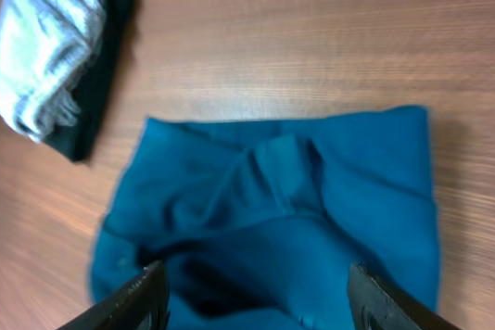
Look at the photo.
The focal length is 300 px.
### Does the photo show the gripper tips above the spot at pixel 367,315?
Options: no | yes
yes

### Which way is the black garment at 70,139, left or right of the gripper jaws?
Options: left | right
left

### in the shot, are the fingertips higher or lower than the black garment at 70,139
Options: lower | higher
lower

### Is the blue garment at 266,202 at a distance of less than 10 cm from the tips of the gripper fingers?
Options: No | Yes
No

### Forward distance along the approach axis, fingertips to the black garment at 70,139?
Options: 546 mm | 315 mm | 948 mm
315 mm

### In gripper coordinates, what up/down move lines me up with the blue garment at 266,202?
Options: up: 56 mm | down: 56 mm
down: 56 mm

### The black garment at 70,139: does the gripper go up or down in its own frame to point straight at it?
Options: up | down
down

